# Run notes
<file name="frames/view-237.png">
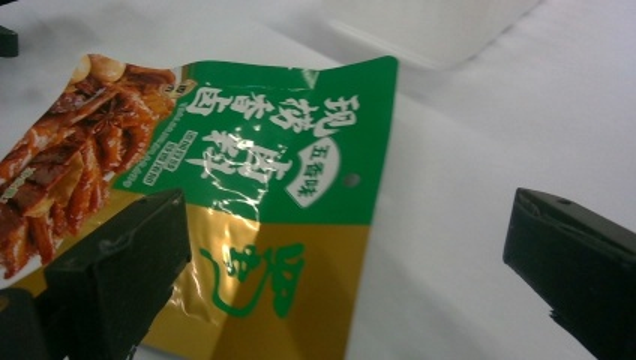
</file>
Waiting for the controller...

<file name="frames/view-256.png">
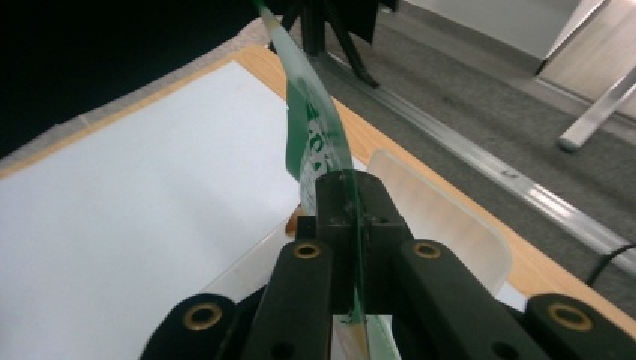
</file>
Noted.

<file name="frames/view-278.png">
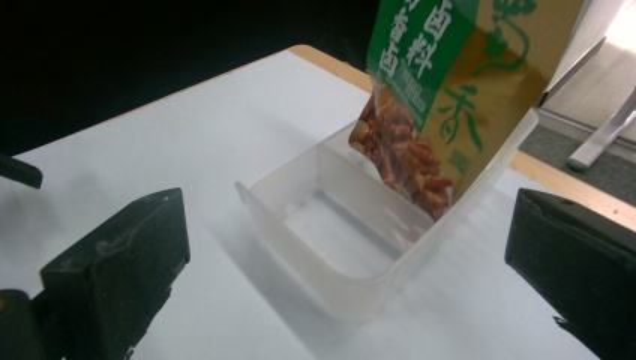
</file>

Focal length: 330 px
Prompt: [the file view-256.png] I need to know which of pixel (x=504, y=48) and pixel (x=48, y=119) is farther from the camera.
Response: pixel (x=504, y=48)

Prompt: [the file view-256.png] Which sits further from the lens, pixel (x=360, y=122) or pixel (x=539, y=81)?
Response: pixel (x=539, y=81)

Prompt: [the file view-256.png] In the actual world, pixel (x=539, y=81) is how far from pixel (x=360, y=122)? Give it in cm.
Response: 134.4

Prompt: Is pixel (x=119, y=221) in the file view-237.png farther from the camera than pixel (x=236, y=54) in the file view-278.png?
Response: no

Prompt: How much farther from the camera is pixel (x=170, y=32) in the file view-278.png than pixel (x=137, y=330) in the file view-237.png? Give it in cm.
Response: 107.0

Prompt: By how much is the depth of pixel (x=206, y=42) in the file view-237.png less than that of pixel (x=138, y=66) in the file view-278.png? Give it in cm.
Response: 84.7

